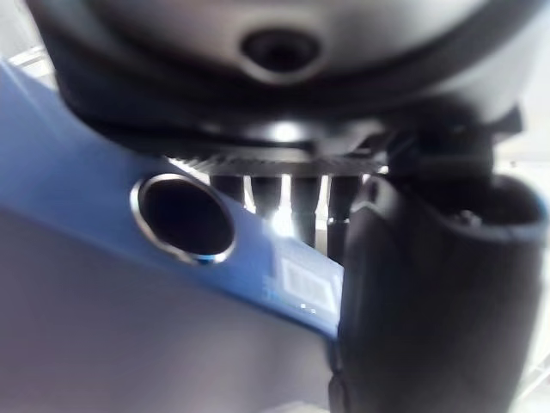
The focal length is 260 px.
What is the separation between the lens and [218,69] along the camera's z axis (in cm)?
4.5

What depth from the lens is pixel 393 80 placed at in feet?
0.150

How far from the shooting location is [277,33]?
4.1cm

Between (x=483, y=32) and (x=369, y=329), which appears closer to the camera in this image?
(x=483, y=32)

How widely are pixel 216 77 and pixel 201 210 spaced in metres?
0.035

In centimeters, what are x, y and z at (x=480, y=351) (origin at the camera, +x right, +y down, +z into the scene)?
(3.7, 2.4, 4.8)

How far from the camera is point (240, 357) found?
0.068 m

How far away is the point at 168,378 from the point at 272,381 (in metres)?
0.029

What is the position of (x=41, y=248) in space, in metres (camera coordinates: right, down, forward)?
(-0.041, 0.004, 0.043)

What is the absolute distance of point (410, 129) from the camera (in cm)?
5.2

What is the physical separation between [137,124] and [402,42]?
0.168 feet

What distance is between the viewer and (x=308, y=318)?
7.4 cm

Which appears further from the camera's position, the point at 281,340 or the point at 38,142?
the point at 281,340

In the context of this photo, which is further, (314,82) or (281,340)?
(281,340)

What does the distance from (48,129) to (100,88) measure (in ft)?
0.050

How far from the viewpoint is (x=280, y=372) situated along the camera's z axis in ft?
0.246

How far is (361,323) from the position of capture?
64 mm

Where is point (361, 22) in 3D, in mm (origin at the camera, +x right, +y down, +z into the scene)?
(12, -31, 39)

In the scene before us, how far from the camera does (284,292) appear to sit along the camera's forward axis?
0.240 ft

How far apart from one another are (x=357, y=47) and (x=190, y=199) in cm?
5.1

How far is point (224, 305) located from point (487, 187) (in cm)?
6.1
